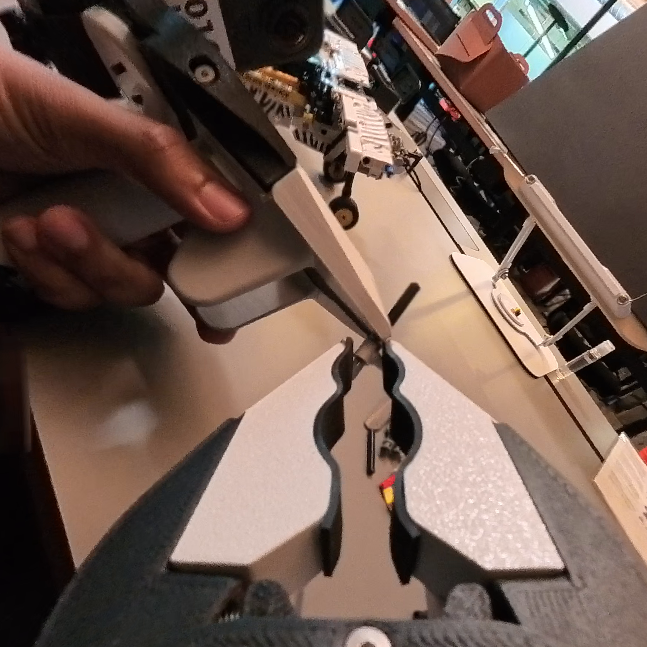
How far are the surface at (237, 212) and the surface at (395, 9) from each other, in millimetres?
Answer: The distance is about 2613 mm.
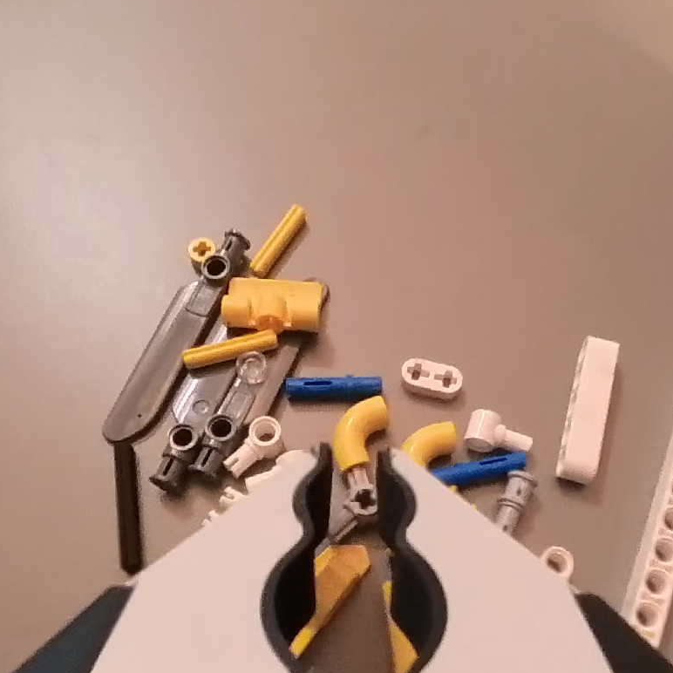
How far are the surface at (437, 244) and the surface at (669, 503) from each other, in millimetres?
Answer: The distance is about 92 mm.
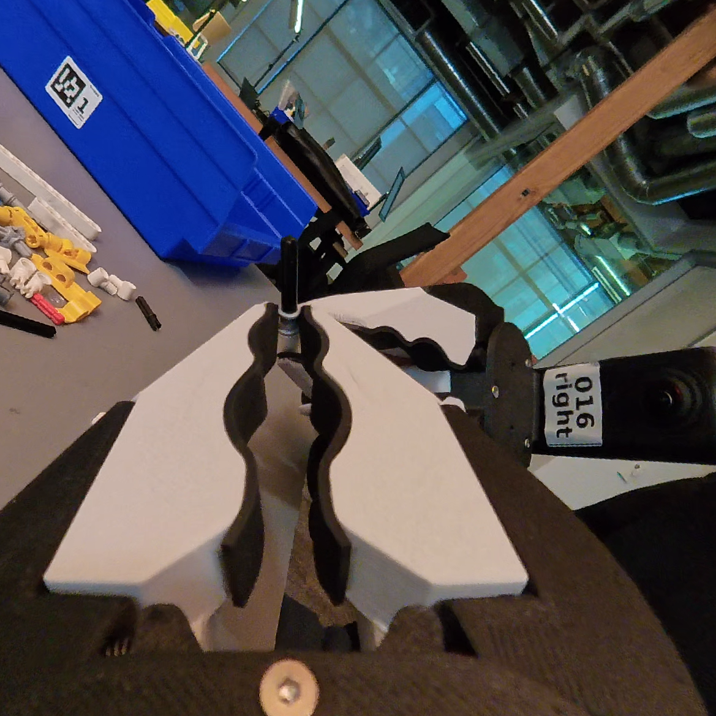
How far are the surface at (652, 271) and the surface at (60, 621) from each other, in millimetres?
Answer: The distance is about 4964 mm.
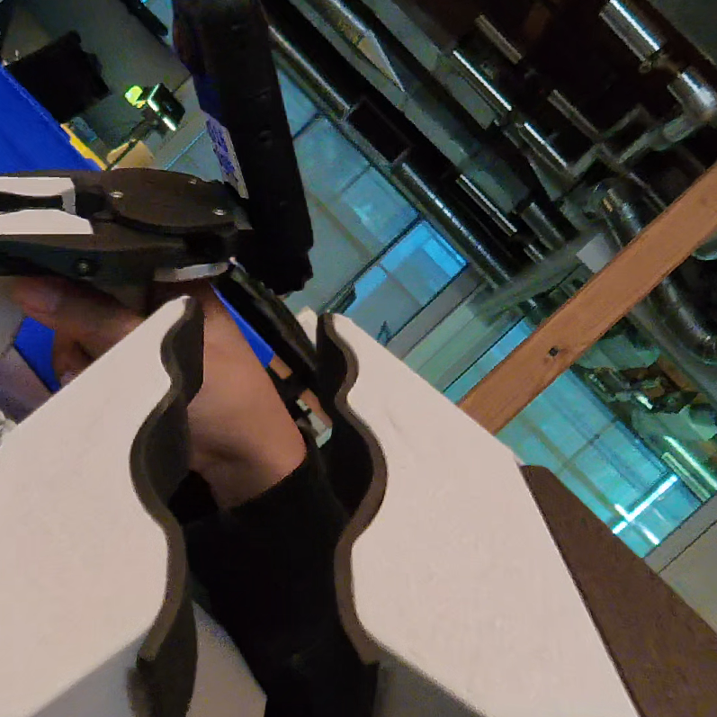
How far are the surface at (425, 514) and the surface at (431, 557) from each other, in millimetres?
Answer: The distance is about 7 mm.
